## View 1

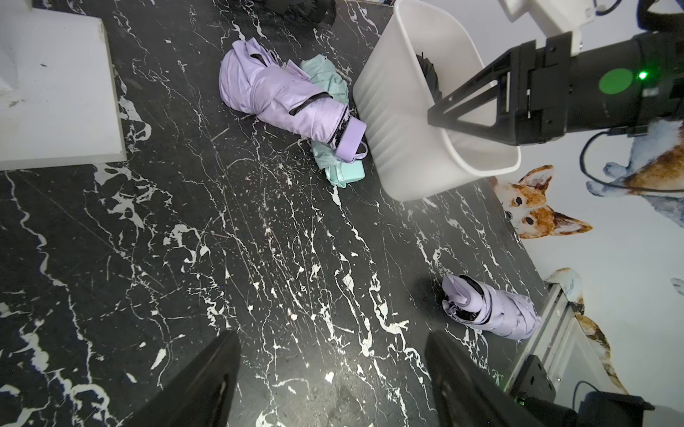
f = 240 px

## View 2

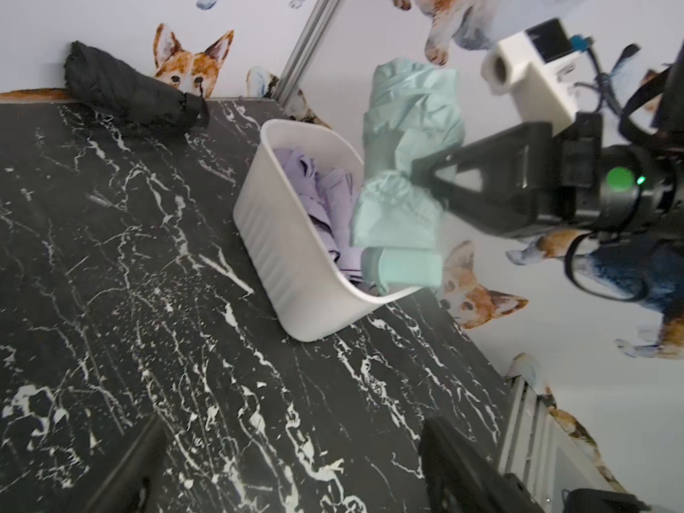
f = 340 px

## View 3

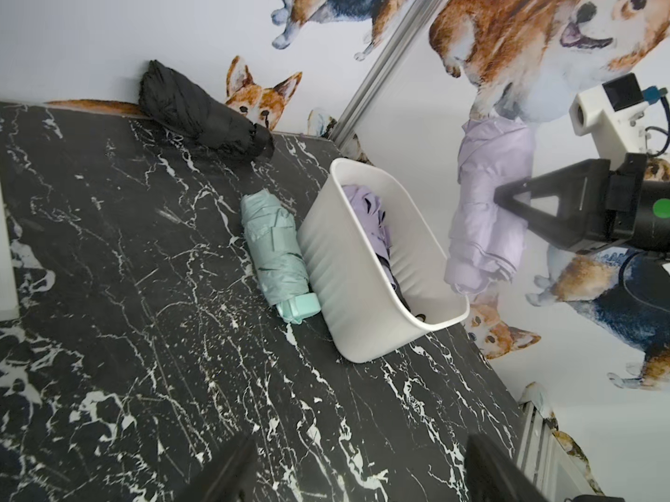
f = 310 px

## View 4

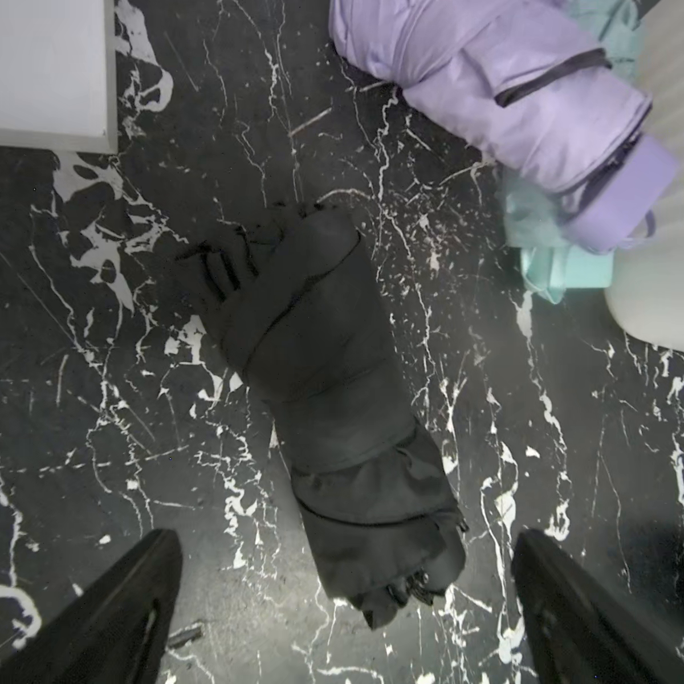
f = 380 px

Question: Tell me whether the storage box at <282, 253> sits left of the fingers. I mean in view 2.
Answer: yes

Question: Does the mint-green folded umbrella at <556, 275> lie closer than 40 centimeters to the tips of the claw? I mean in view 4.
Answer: yes

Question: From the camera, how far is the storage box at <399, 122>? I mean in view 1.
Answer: 30.7 centimeters

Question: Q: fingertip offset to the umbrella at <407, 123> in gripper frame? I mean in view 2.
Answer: right by 8.3 centimeters, up by 5.1 centimeters, forward by 19.6 centimeters

